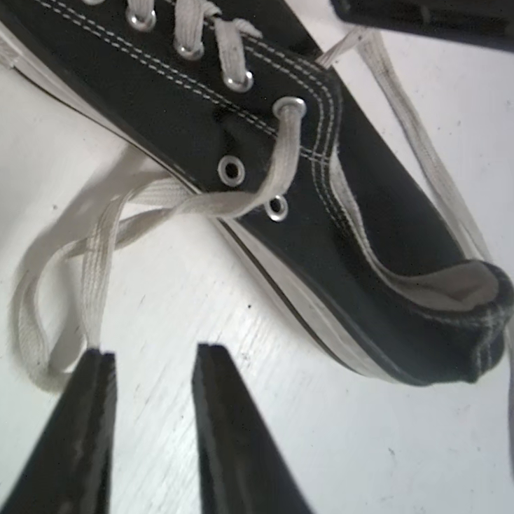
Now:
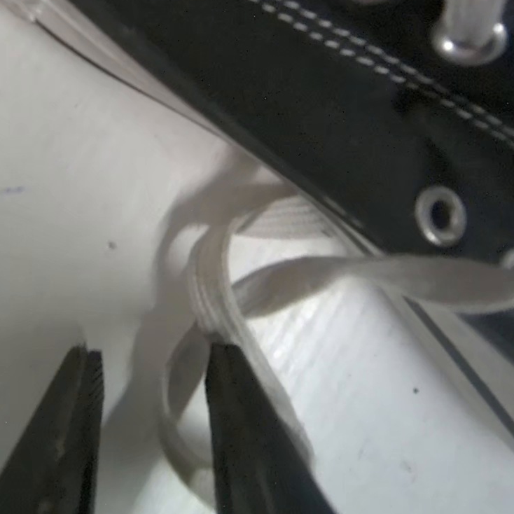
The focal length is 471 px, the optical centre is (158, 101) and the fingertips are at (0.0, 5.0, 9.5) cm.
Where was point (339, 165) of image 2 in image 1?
[180, 145]
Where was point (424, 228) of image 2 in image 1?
[222, 177]
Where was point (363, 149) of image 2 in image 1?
[191, 137]
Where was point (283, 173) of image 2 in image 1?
[151, 152]
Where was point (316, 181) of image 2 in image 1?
[169, 155]
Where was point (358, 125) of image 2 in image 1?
[190, 125]
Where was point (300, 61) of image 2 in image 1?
[160, 90]
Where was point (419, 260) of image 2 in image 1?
[219, 193]
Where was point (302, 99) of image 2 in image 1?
[158, 110]
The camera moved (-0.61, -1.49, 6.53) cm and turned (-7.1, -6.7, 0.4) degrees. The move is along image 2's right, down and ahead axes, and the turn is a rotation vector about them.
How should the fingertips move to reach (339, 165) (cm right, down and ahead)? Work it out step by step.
In image 1: (180, 145)
Lens distortion: small
Corrected for the turn = (180, 145) rotated by (7.1, 6.7, -0.4) degrees = (236, 86)
Disparity in x = 236 - 339 = -103 px
Pixels from centre = 236 - 158 = 78 px
Depth = (focal length × move right - pixels from centre × move ahead) / disparity = (471 × (-0.61) - 78 × 6.53) / (-103) = (-287.31 - 509.34) / (-103) = -796.65 / (-103) = 7.7 cm
Right of the camera = (x - centre x) × depth / focal length = (339 - 158) × 7.7 / 471 = 3.0 cm
Down from the camera = (y - centre y) × depth / focal length = (165 - 101) × 7.7 / 471 = 1.0 cm
From the fingertips = (right, down, depth) - fingertips = (3.0, 1.0, 7.7) - (0.0, 5.0, 9.5) = (3.0, -4.0, -1.8) cm
Between the fingers? no
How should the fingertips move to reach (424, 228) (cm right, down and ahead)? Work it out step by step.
In image 1: (222, 177)
Lens distortion: small
Corrected for the turn = (222, 177) rotated by (7.1, 6.7, -0.4) degrees = (279, 118)
Disparity in x = 279 - 424 = -145 px
Pixels from centre = 279 - 158 = 121 px
Depth = (focal length × move right - pixels from centre × move ahead) / disparity = (471 × (-0.61) - 121 × 6.53) / (-145) = (-287.31 - 790.13) / (-145) = -1077.44 / (-145) = 7.4 cm
Right of the camera = (x - centre x) × depth / focal length = (424 - 158) × 7.4 / 471 = 4.2 cm
Down from the camera = (y - centre y) × depth / focal length = (228 - 101) × 7.4 / 471 = 2.0 cm
From the fingertips = (right, down, depth) - fingertips = (4.2, 2.0, 7.4) - (0.0, 5.0, 9.5) = (4.2, -3.0, -2.1) cm
Between the fingers? no
